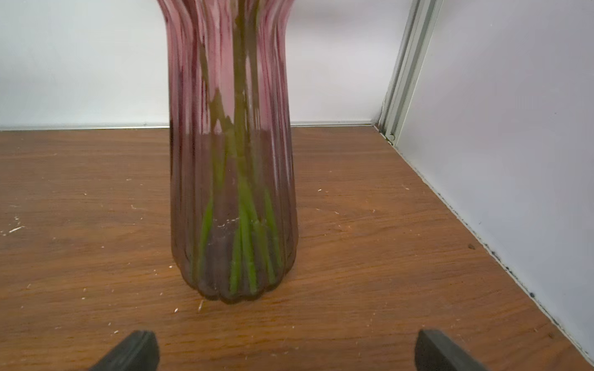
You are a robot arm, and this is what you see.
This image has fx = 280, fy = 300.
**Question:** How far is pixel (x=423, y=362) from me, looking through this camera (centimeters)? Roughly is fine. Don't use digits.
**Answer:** Ten centimetres

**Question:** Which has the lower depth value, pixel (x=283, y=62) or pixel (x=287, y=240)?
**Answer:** Pixel (x=283, y=62)

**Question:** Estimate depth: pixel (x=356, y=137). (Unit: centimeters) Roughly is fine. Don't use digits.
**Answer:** Fifty centimetres

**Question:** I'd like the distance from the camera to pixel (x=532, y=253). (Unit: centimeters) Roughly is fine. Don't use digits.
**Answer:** Thirty centimetres

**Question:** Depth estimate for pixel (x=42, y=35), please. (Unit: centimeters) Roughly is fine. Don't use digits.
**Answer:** Thirty-four centimetres

